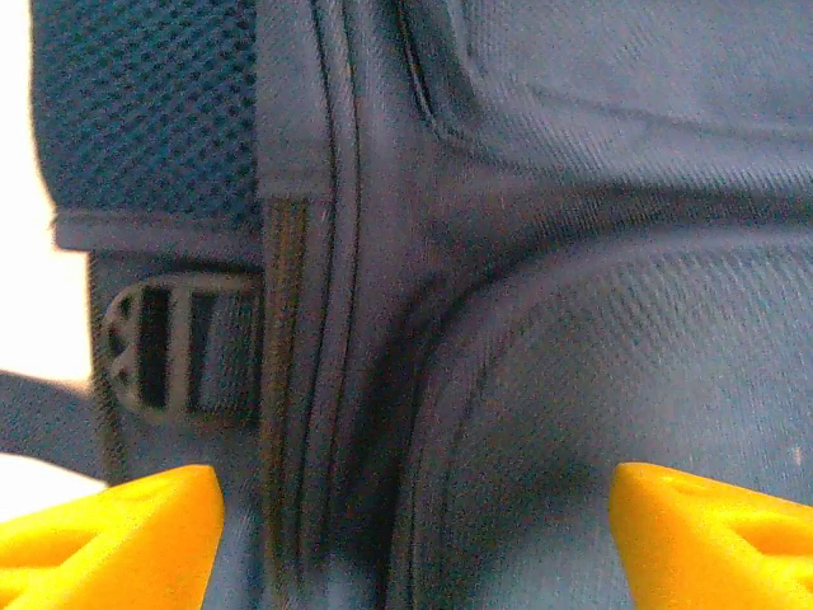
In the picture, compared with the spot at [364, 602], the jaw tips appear higher.
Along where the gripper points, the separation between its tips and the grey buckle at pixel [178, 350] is 28 millimetres.
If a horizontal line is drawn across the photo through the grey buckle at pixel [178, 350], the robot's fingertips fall below it.
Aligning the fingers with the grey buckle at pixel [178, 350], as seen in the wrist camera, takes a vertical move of 13 millimetres up.
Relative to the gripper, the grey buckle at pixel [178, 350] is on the left.
